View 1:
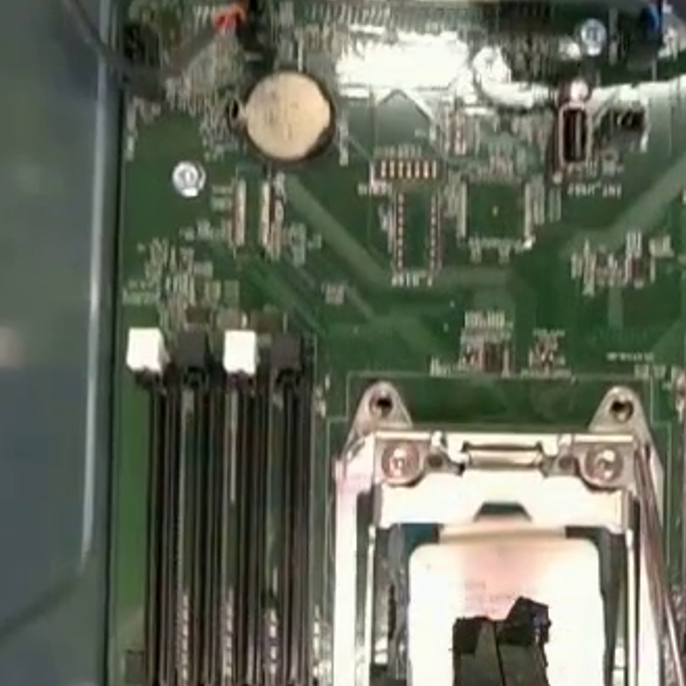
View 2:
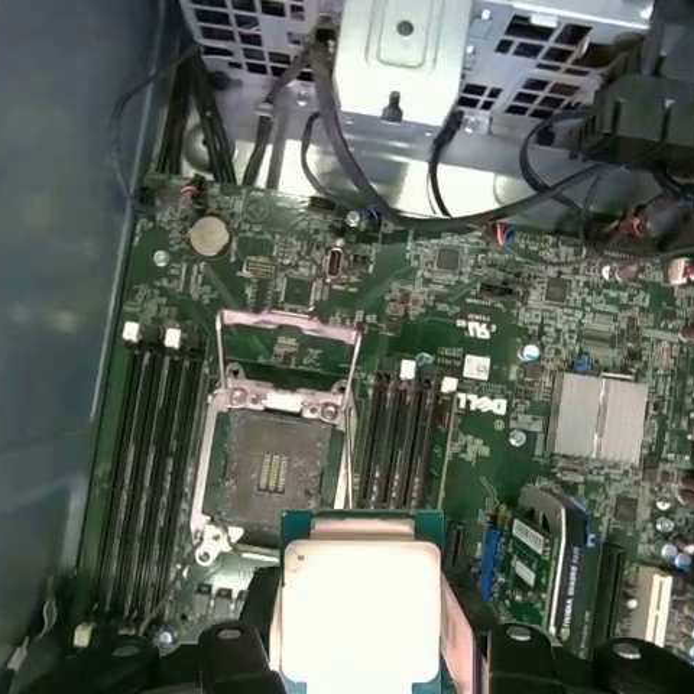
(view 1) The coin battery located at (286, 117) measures 0.8 inches across.
